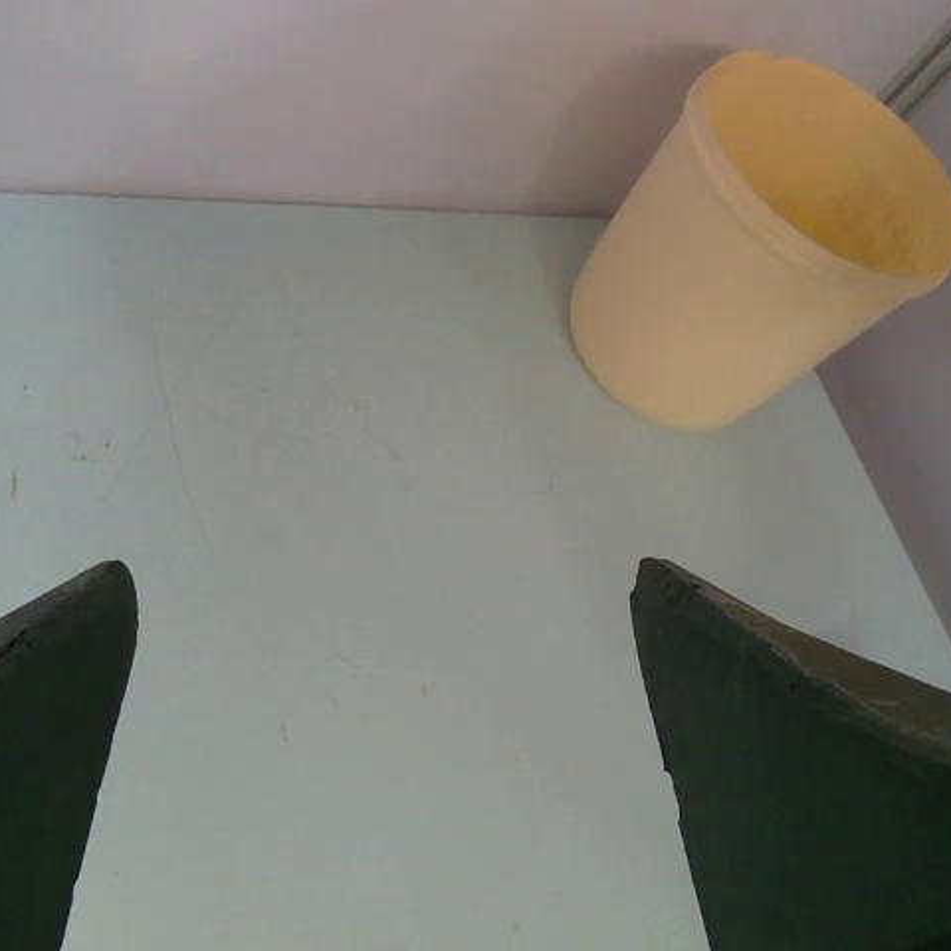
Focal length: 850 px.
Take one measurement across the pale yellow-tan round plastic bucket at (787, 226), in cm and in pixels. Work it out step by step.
True size: about 20.3 cm
Edges: (638, 183), (870, 324)
Apparent size = sqrt((870 - 638)^2 + (324 - 183)^2) = 271 px
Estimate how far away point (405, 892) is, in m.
0.538
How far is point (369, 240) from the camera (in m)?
0.789
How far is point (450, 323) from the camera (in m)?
0.771
